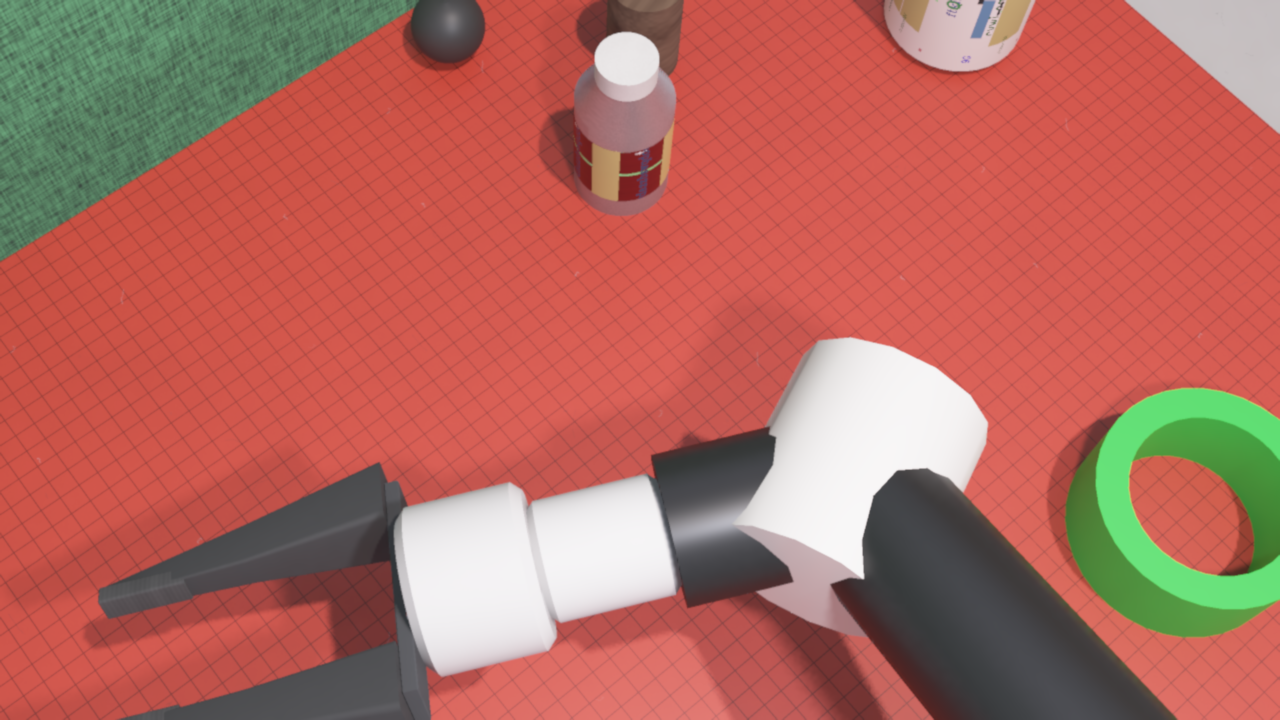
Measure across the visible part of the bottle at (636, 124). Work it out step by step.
True span ≈ 4.8 cm
Edges: (574, 124), (673, 124)
Apparent span = 673 - 574 = 99 px
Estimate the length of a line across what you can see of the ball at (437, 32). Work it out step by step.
True span ≈ 3.8 cm
Edges: (411, 32), (484, 32)
Apparent span = 484 - 411 = 73 px
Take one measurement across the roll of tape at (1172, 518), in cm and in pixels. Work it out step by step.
True span ≈ 11.2 cm
Edges: (1172, 390), (1172, 635)
Apparent span = 635 - 390 = 245 px
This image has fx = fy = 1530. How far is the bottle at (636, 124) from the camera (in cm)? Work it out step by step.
Depth = focal length · true span / apparent span = 1530 · 4.8 / 99 = 74.2 cm
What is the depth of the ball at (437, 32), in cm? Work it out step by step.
Depth = focal length · true span / apparent span = 1530 · 3.8 / 73 = 79.6 cm
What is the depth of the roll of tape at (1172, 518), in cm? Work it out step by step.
Depth = focal length · true span / apparent span = 1530 · 11.2 / 245 = 69.9 cm
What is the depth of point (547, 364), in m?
0.758
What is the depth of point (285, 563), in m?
0.593
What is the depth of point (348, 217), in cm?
78.8
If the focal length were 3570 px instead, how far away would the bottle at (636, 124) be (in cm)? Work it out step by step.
Depth = focal length · true span / apparent span = 3570 · 4.8 / 99 = 173.1 cm
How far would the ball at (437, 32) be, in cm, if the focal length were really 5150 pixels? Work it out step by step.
Depth = focal length · true span / apparent span = 5150 · 3.8 / 73 = 268.1 cm
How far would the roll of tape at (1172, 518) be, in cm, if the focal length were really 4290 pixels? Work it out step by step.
Depth = focal length · true span / apparent span = 4290 · 11.2 / 245 = 196.1 cm
